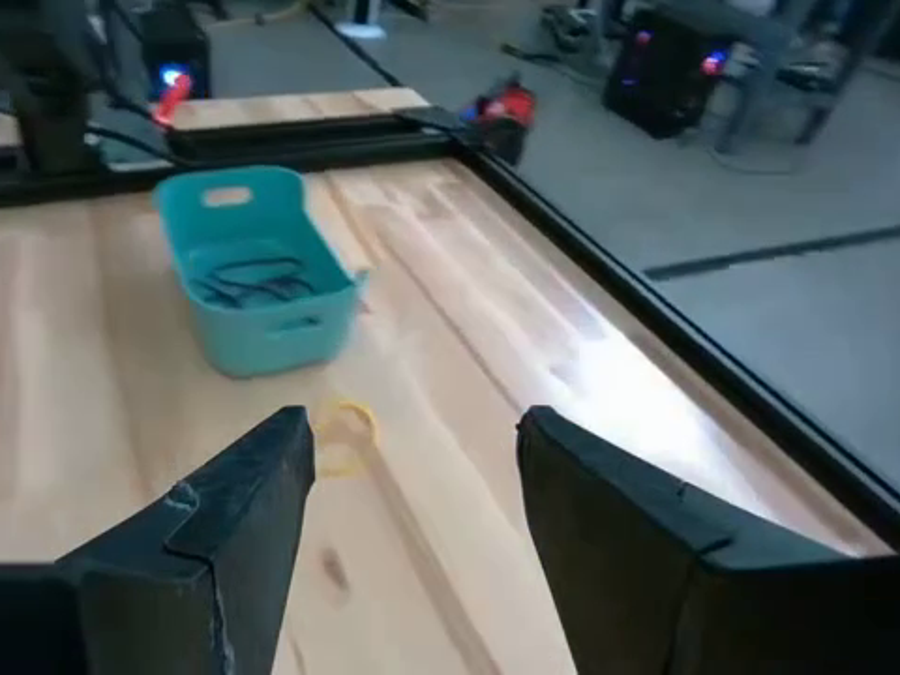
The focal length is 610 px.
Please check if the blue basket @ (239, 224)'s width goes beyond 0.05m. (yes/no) Yes
